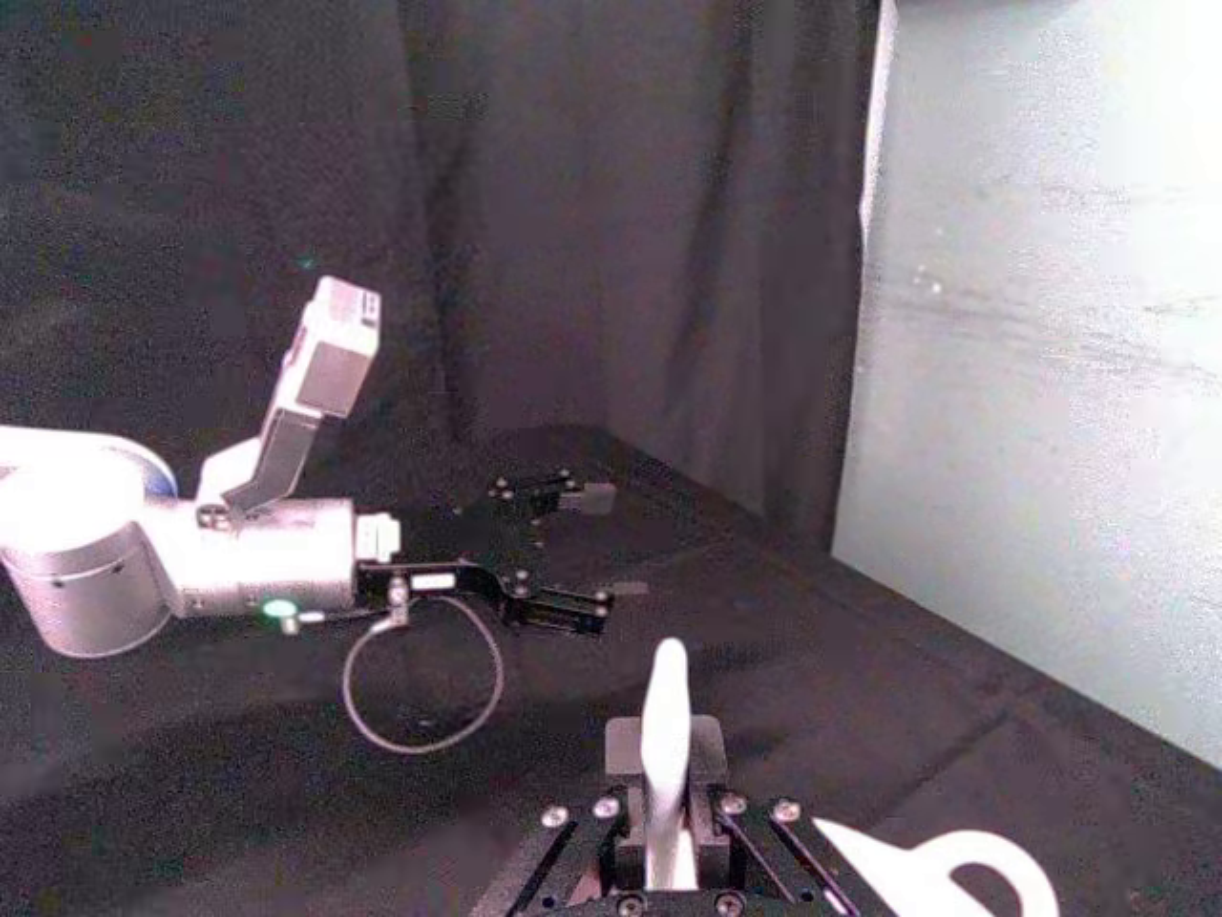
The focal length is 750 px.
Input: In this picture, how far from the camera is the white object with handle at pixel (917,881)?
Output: 27.9cm
